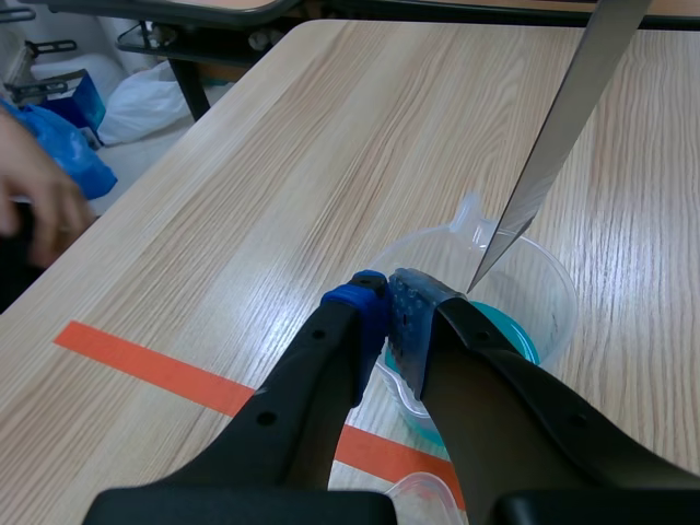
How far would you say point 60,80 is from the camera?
5.642ft

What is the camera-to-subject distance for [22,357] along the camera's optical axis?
31.2cm

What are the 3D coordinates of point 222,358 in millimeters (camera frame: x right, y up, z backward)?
(-88, -58, -289)

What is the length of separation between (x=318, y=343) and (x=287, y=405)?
19mm

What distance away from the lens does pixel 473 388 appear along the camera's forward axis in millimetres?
86

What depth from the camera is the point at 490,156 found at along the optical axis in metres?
0.376

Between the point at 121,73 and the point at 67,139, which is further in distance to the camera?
the point at 121,73

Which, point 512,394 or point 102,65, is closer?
point 512,394

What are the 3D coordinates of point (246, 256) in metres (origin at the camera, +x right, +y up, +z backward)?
(-0.085, 0.013, -0.344)

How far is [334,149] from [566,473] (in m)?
0.386

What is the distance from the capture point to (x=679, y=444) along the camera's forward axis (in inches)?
8.64

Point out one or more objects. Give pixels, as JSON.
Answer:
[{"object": "sheet", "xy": [568, 109]}]

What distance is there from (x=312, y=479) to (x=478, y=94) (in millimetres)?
446

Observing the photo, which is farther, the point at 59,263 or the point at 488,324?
the point at 59,263

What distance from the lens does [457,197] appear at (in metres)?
0.351

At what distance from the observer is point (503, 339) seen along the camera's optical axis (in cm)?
8.9

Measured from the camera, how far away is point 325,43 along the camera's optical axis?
1.821ft

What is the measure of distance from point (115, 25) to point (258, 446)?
2.231 m
